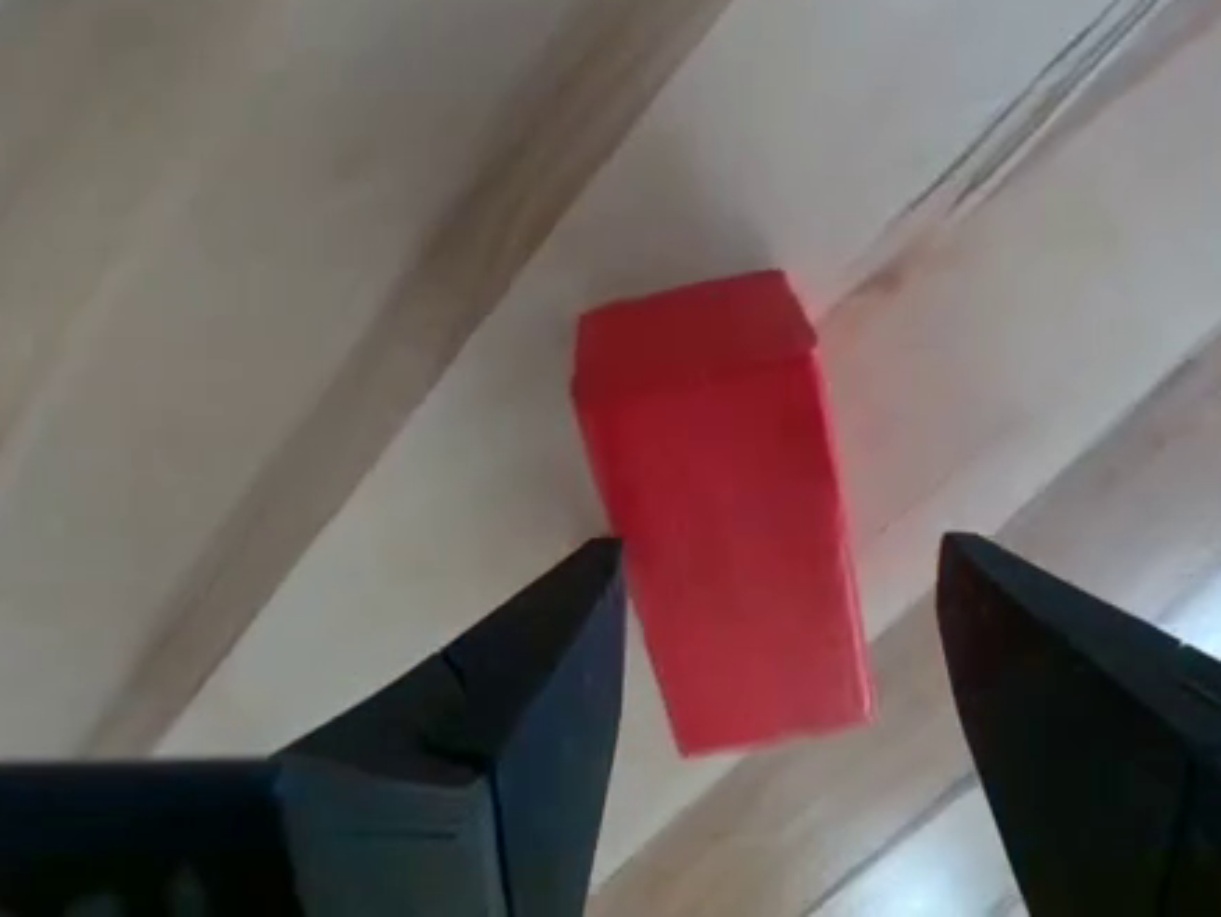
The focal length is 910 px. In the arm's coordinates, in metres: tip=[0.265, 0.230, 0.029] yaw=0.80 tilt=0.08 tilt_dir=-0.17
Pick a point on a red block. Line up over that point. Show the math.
Red block: pixel (698, 388)
Spot straight below the gripper: (783, 550)
Error right in the image: about -0.011 m
Error up in the image: about 0.023 m
Image right, in the arm's axes = (cos(yaw), sin(yaw)) = (cos(0.80), sin(0.80)) = (0.697, 0.717)
Image up, in the arm's axes = (-sin(yaw), cos(yaw)) = (-0.717, 0.697)
Move = error right * image right + error up * image up = -0.011 * (0.697, 0.717) + 0.023 * (-0.717, 0.697) = (-0.024, 0.008) m
New position = tip + move = (0.265, 0.230) + (-0.024, 0.008) = (0.241, 0.238) m
Distance to move = sqrt((-0.024)^2 + 0.008^2) = 0.025 m
Lined up already (within 0.02 m)? 0.025 >= 0.02, so no
